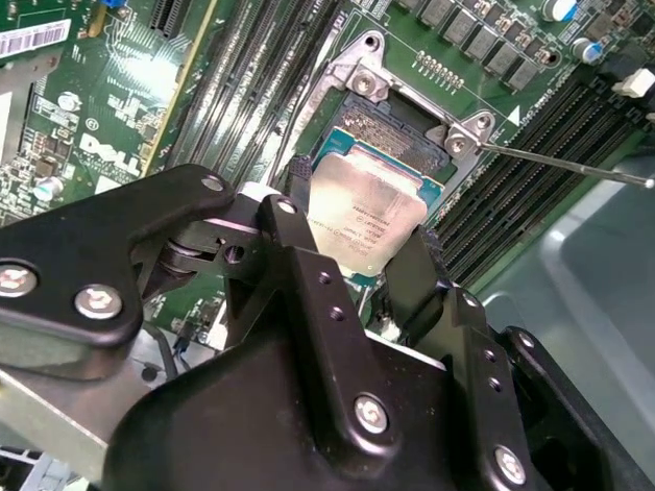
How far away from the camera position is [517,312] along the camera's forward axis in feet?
0.640

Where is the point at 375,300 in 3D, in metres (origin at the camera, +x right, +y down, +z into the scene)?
(0.026, 0.029, 0.220)

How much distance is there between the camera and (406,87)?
159 mm

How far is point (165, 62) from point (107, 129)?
4.0 centimetres

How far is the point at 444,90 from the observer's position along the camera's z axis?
16.2 centimetres

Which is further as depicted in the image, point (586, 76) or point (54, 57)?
point (586, 76)

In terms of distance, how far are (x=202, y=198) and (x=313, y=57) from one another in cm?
8.7

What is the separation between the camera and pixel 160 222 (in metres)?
0.084

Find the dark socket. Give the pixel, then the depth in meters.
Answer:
(389, 121), 0.167 meters

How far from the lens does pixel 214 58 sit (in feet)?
0.507

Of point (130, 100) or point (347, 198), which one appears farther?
point (130, 100)

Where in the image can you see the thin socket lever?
[561,166]

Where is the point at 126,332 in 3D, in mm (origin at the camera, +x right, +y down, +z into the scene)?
(-30, 13, 61)

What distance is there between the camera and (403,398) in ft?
0.255

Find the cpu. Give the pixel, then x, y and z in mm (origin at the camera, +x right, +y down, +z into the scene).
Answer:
(370, 217), at (15, -10, 146)

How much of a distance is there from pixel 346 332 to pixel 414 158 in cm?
11.9

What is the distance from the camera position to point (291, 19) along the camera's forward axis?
0.486 feet

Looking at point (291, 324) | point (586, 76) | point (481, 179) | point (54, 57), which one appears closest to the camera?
point (291, 324)

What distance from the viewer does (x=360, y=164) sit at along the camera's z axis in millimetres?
137
